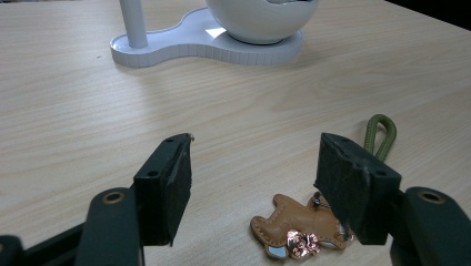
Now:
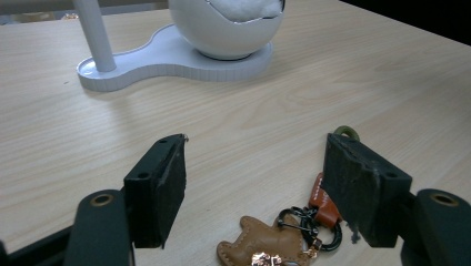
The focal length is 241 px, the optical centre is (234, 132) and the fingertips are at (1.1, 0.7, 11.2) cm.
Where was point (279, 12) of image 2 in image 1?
out of view
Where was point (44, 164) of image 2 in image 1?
[79, 130]
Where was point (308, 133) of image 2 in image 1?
[341, 120]
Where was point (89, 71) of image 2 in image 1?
[122, 46]
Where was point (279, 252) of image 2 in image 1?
[315, 231]
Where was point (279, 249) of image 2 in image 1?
[315, 229]
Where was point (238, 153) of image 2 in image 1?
[270, 134]
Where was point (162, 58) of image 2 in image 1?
[193, 38]
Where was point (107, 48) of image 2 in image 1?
[141, 25]
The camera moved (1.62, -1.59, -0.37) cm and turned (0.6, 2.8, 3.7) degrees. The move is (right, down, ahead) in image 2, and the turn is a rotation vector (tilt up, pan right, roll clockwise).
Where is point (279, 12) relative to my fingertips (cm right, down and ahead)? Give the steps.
Match in image 1: out of view, so can't triangulate
Estimated depth ≈ 26.1 cm
Right of the camera = (x - centre x) · depth / focal length = (279 - 234) · 26.1 / 241 = 4.9 cm
Down from the camera = (y - centre y) · depth / focal length = (12 - 132) · 26.1 / 241 = -13.0 cm
From the fingertips = (right, down, depth) - fingertips = (4.9, -13.0, 26.1) - (1.1, 0.7, 11.2) = (3.8, -13.7, 14.9) cm
Would closing now pinch that exact spot? no
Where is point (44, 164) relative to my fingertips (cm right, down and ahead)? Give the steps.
Match in image 1: (79, 130)
Lens distortion: small
With the camera's turn undone = (79, 130) rotated by (-0.6, -2.8, -3.7) degrees = (62, 143)
Disparity in y = 143 - 164 = -21 px
Pixels from centre = 143 - 132 = 11 px
Depth = (focal length · move down - pixels from centre · move ahead) / disparity = (241 · (-1.59) - 11 · (-0.37)) / (-21) = (-383.19 - (-4.07)) / (-21) = -379.12 / (-21) = 18.1 cm
Right of the camera = (x - centre x) · depth / focal length = (44 - 234) · 18.1 / 241 = -14.3 cm
Down from the camera = (y - centre y) · depth / focal length = (164 - 132) · 18.1 / 241 = 2.4 cm
From the fingertips = (right, down, depth) - fingertips = (-14.3, 2.4, 18.1) - (1.1, 0.7, 11.2) = (-15.4, 1.7, 6.9) cm
Would closing now pinch that exact spot? no
